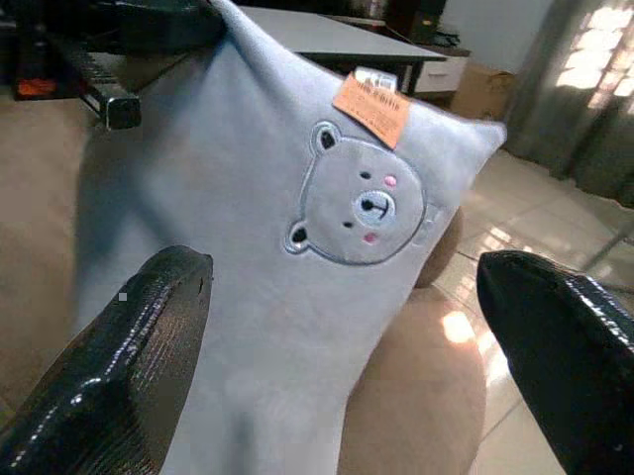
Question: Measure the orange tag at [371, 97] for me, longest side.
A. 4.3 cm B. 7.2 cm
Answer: A

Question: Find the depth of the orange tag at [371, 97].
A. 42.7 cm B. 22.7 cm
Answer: B

